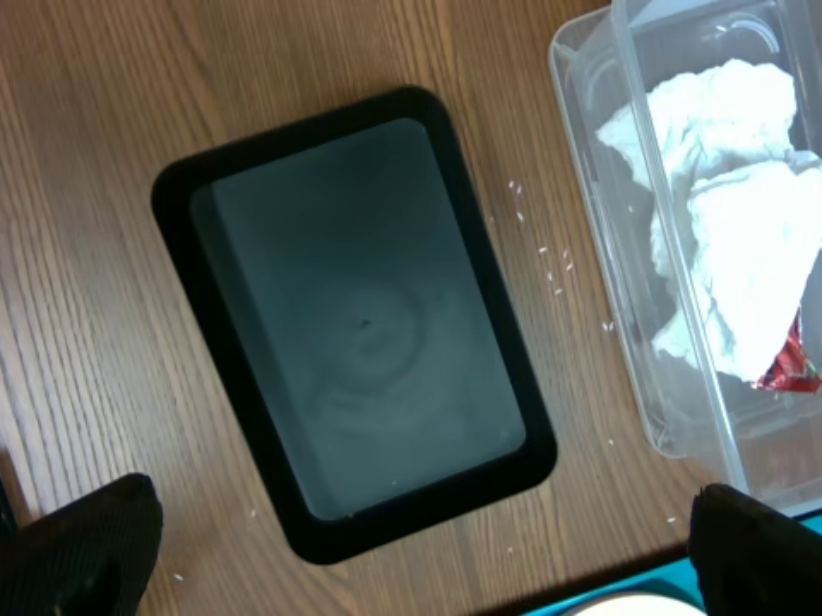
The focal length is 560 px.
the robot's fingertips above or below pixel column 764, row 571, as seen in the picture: above
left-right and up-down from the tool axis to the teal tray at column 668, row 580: 19 centimeters right and 31 centimeters down
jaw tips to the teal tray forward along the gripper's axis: 22 centimeters
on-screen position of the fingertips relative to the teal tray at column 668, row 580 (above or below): above
